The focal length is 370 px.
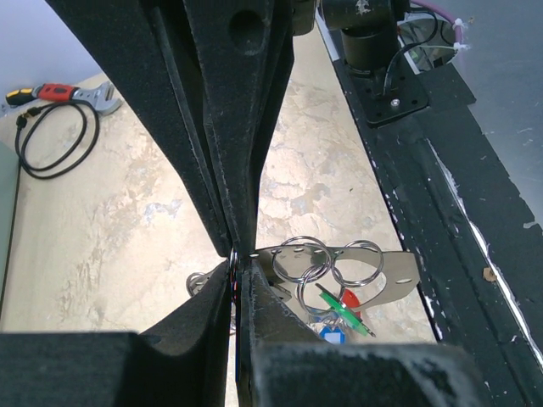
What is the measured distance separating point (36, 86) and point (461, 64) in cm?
78.5

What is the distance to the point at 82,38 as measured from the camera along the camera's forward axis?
0.247 ft

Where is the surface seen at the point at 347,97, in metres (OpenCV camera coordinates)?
(0.095, -0.133, 0.459)

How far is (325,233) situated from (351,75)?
211mm

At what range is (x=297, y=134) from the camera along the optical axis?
46.0 cm

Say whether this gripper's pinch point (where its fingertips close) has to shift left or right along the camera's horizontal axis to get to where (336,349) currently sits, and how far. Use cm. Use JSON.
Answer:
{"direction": "right", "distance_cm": 1.9}

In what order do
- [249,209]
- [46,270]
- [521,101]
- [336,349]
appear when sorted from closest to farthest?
[336,349], [249,209], [521,101], [46,270]

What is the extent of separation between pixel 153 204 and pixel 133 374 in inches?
18.42

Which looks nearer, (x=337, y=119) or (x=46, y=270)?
(x=337, y=119)

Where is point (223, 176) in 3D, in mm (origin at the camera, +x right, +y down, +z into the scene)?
(-13, -7, 100)

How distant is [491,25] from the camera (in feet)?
1.43

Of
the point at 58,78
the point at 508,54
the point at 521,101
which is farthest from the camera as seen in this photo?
the point at 58,78

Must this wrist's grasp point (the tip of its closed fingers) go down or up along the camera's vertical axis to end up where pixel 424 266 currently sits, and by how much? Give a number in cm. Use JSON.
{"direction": "down", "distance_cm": 3.3}

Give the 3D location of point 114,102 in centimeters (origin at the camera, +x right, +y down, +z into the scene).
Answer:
(-26.2, -16.8, 59.6)

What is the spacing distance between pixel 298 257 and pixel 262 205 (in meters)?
0.28

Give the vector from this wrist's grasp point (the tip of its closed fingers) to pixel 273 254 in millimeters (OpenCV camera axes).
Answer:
(13, -4, 3)

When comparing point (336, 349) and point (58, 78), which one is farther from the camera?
point (58, 78)

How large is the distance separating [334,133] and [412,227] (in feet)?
0.49

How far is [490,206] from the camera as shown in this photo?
0.34 m

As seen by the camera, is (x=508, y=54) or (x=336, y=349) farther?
(x=508, y=54)

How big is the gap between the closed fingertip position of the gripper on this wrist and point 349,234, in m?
0.25

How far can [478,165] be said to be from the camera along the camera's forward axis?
362mm

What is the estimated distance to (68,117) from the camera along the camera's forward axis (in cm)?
63.9

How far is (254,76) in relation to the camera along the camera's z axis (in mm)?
82

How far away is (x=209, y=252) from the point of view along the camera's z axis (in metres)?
0.42

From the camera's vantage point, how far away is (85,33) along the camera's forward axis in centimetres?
7.5

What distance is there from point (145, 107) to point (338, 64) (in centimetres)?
44.9
